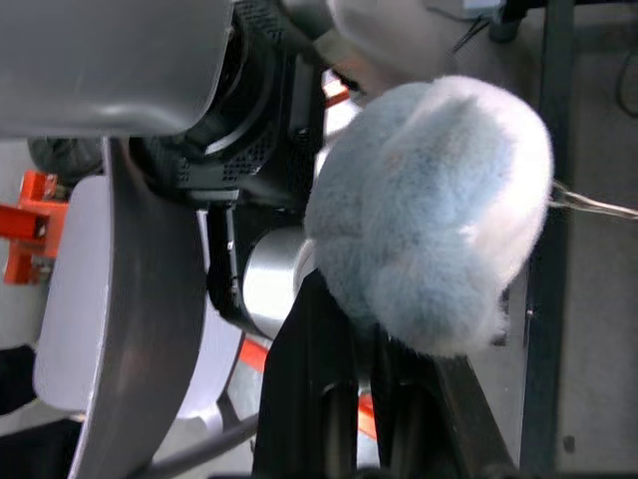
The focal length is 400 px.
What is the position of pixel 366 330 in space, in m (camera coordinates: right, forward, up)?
(0.009, 0.069, -0.016)

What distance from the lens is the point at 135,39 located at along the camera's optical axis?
0.123 m

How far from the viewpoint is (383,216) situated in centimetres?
6.1

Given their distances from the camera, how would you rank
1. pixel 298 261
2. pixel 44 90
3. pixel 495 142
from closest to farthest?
1. pixel 495 142
2. pixel 44 90
3. pixel 298 261

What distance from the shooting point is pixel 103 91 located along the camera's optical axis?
12.7 centimetres

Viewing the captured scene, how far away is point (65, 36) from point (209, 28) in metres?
0.048

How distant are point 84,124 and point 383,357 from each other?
0.129m

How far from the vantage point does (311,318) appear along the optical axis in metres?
0.069

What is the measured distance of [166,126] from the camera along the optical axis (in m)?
0.153

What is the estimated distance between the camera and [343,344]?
66 millimetres

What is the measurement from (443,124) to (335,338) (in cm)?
3.9

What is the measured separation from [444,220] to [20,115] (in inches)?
5.10

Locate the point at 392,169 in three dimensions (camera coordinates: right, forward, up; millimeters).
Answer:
(12, 61, 11)

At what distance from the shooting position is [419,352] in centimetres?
6.3

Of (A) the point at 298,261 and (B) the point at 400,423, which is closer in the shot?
(B) the point at 400,423

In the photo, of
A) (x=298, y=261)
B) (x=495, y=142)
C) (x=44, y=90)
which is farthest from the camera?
(x=298, y=261)

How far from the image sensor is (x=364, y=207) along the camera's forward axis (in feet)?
0.215

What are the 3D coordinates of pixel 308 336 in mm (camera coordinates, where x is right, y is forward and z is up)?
(-1, 66, -16)

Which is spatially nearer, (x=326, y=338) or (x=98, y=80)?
(x=326, y=338)

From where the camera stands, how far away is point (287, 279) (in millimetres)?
211

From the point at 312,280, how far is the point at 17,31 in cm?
10.1

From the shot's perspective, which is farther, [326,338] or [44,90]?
[44,90]

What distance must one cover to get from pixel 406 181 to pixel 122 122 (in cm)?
12.4
